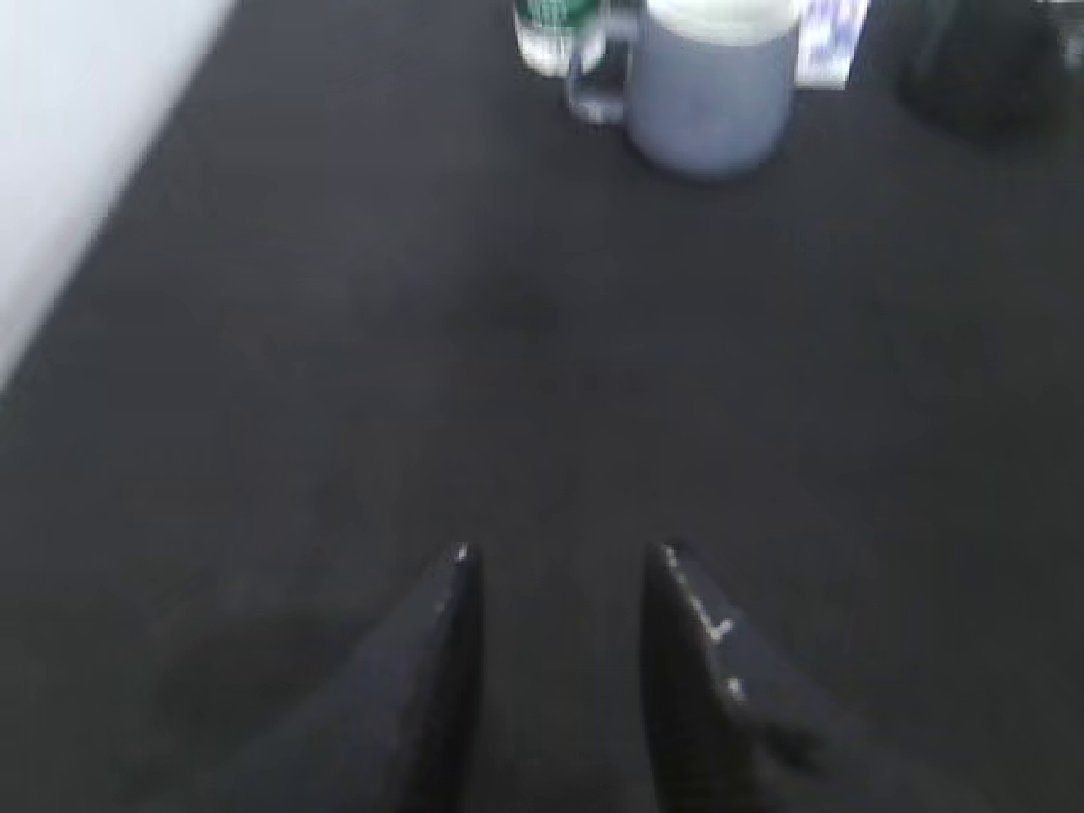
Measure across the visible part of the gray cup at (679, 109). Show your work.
True size ≈ 7.0 cm
Endpoints: (676, 172), (683, 37)
Size in the image = √((683 − 676)² + (172 − 37)²) = 135 px
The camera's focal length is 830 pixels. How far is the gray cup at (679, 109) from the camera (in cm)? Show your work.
Depth = focal length × true size ÷ size in the image = 830 × 7.0 ÷ 135 = 43.0 cm
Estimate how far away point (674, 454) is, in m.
0.34
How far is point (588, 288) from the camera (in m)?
0.40
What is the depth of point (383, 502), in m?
0.33
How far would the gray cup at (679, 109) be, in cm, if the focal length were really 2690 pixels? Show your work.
Depth = focal length × true size ÷ size in the image = 2690 × 7.0 ÷ 135 = 139.5 cm
